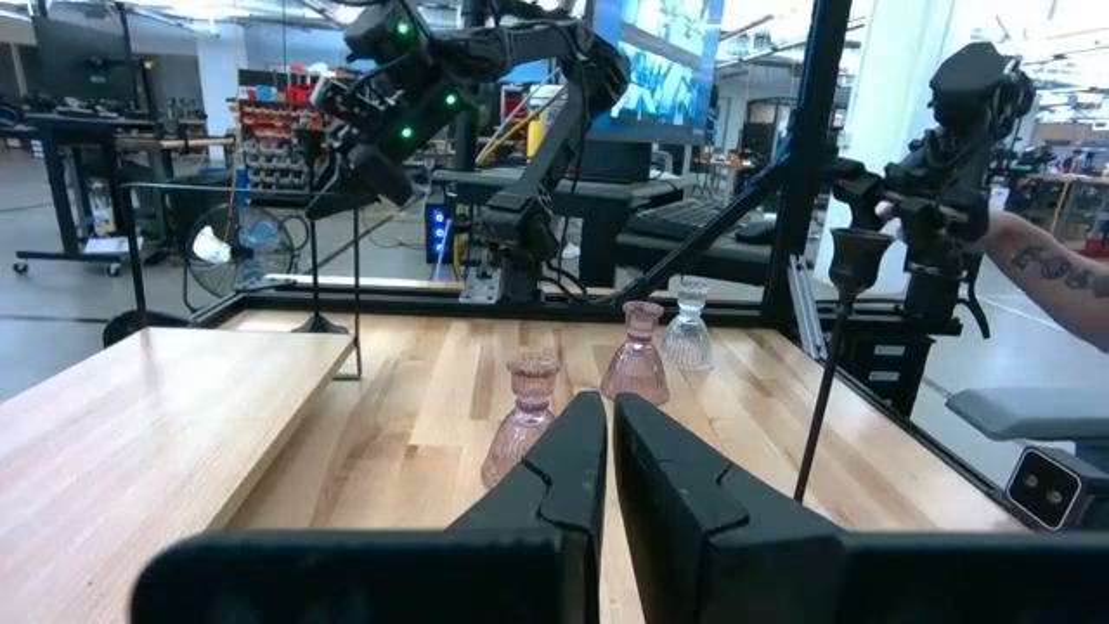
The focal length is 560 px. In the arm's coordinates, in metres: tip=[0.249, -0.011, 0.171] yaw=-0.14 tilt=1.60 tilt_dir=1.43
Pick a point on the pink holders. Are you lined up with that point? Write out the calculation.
Pink holders: at (524, 408)
Spot straight below the gripper: below the picture
Error right in the picture ≈ -0.027 m
Error up in the picture ≈ 0.258 m
Picture right, in the arm's axes = (cos(yaw), sin(yaw)) = (cos(-0.14), sin(-0.14)) = (0.990, -0.140)
Picture up, in the arm's axes = (-sin(yaw), cos(yaw)) = (0.140, 0.990)
Move = error right * picture right + error up * picture up = -0.027 * (0.990, -0.140) + 0.258 * (0.140, 0.990) = (0.009, 0.259) m
New position = tip + move = (0.249, -0.011) + (0.009, 0.259) = (0.258, 0.248) m
Length of the move = sqrt(0.009^2 + 0.259^2) = 0.259 m
Lined up (within 0.02 m)? 0.259 >= 0.02, so no
